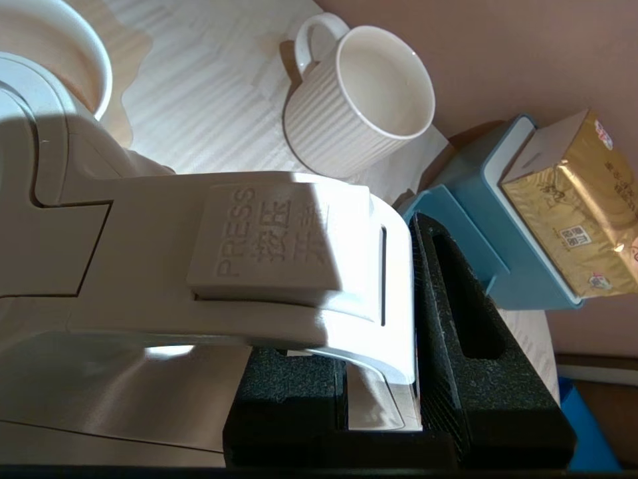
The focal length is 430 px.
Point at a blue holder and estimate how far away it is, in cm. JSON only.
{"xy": [466, 203], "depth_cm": 38.5}
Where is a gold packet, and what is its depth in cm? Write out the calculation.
Position in the image: (569, 185)
Endpoints: (541, 243), (635, 180)
Size in the image = √((635 − 541)² + (243 − 180)²) = 113 px
Real size ≈ 9.1 cm
Depth = focal length × real size ÷ size in the image = 430 × 9.1 ÷ 113 = 34.6 cm
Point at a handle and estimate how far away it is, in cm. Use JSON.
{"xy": [339, 25], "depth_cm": 32.1}
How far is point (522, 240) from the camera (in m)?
0.373
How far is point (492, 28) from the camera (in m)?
0.344
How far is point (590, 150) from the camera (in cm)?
33.8
